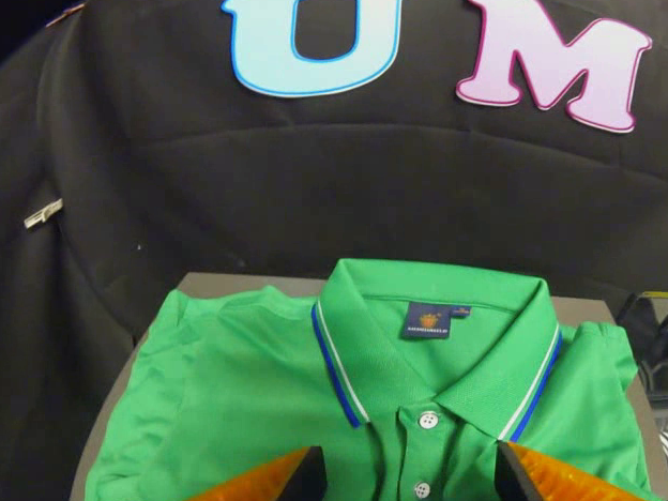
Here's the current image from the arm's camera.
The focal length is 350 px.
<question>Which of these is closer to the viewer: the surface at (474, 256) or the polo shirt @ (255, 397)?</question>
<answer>The closer one is the polo shirt @ (255, 397).</answer>
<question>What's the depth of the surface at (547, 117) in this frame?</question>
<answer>Depth: 52.0cm.</answer>
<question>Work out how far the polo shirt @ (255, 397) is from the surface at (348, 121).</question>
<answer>About 55.6cm.</answer>
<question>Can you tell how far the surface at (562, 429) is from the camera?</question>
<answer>Looks like 13.2cm.</answer>
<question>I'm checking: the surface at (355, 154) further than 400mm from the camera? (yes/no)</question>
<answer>Yes.</answer>
